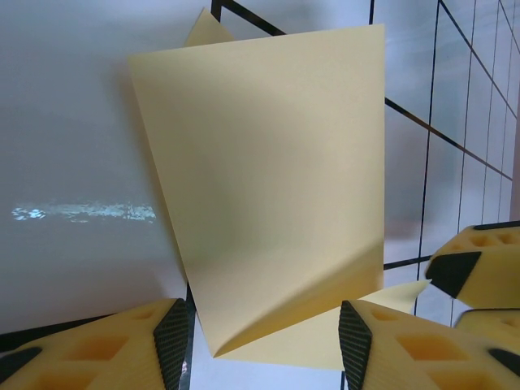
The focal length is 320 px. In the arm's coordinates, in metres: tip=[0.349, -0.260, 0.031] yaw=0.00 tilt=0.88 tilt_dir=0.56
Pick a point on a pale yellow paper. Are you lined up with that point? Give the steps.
Pale yellow paper: pixel (309, 343)
Going straight down, the gripper lands at: (222, 297)
Offset right in the image ≈ 0.046 m
Offset up in the image ≈ -0.032 m
Image right, in the arm's axes = (cos(yaw), sin(yaw)) = (cos(0.00), sin(0.00)) = (1.000, 0.000)
Image up, in the arm's axes = (-sin(yaw), cos(yaw)) = (0.000, 1.000)
Move = offset right * image right + offset up * image up = 0.046 * (1.000, 0.000) + (-0.032) * (0.000, 1.000) = (0.046, -0.032) m
Target = tip + move = (0.349, -0.260) + (0.046, -0.032) = (0.395, -0.292) m
Distance to move = sqrt(0.046^2 + (-0.032)^2) = 0.056 m
Lined up (within 0.02 m)? 0.056 >= 0.02, so no
